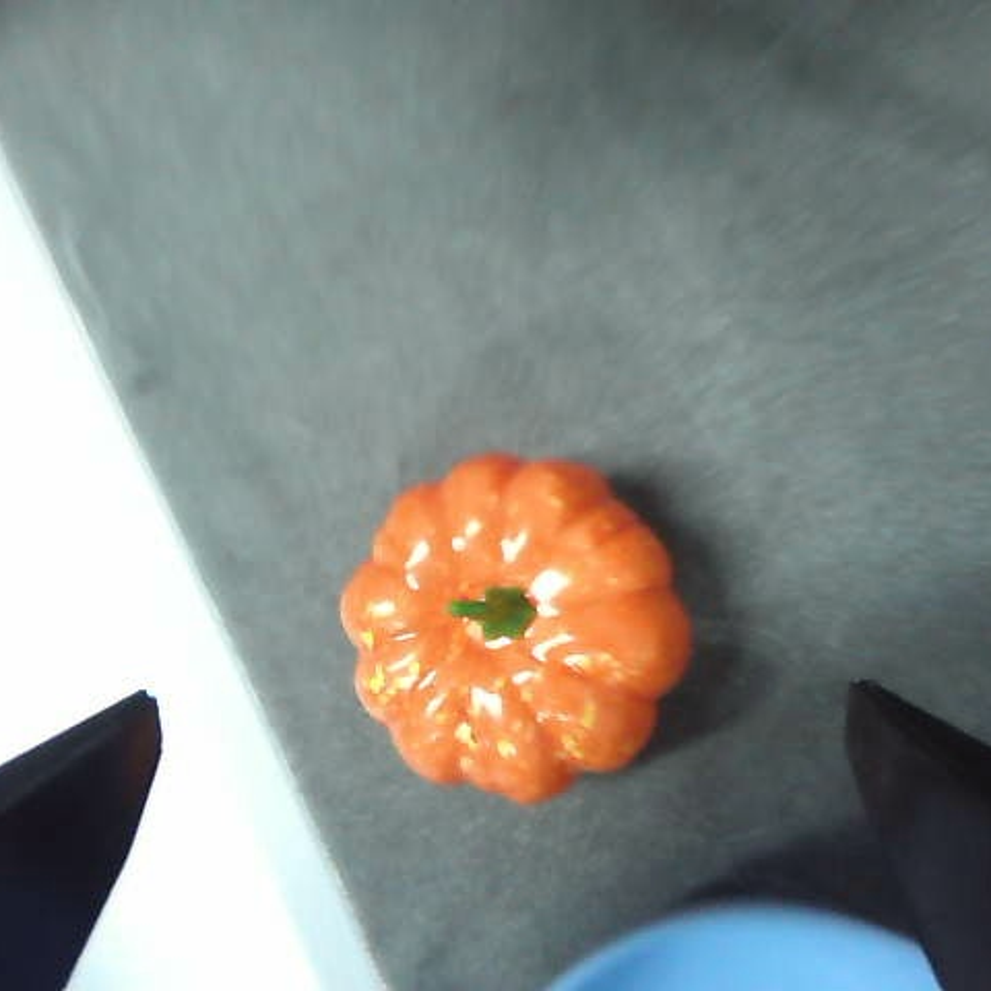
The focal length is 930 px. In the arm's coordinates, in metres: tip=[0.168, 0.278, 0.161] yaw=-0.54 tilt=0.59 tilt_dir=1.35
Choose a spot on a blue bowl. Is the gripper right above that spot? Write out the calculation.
Blue bowl: pixel (754, 961)
Where the gripper would land: (577, 700)
Offset right in the picture ≈ 0.035 m
Offset up in the picture ≈ -0.053 m
Picture right, in the arm's axes = (cos(yaw), sin(yaw)) = (cos(-0.54), sin(-0.54)) = (0.858, -0.514)
Picture up, in the arm's axes = (-sin(yaw), cos(yaw)) = (0.514, 0.858)
Move = offset right × picture right + offset up × picture up = 0.035 × (0.858, -0.514) + (-0.053) × (0.514, 0.858) = (0.003, -0.063) m
Target = tip + move = (0.168, 0.278) + (0.003, -0.063) = (0.171, 0.215) m
Distance to move = √(0.003² + (-0.063)²) = 0.063 m
Lined up (within 0.02 m)? 0.063 ≥ 0.02, so no
